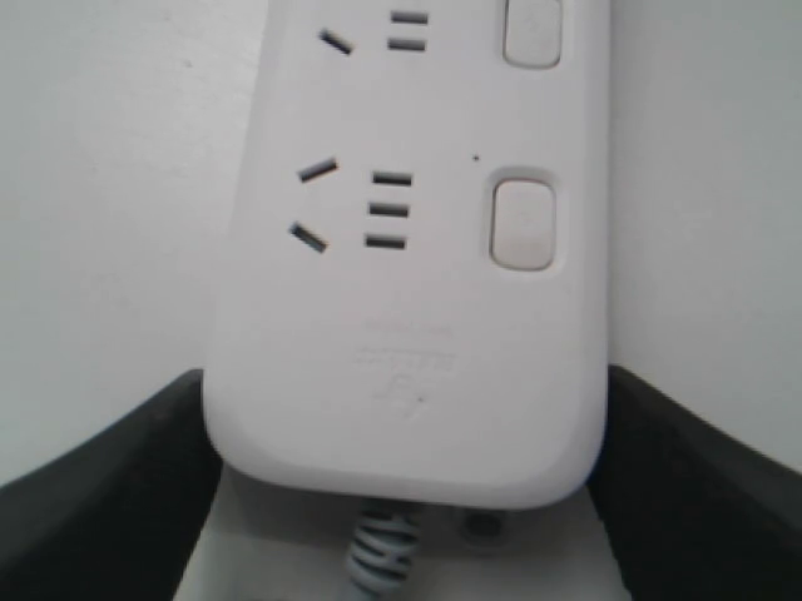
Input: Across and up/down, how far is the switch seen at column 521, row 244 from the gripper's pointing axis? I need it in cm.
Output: right: 2.1 cm, up: 3.7 cm
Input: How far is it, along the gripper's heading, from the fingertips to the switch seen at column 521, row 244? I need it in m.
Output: 0.008 m
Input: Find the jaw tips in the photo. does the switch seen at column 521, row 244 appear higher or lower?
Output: higher
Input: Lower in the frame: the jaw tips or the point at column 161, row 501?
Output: the point at column 161, row 501
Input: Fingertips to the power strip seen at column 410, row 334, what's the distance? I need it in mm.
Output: 24 mm
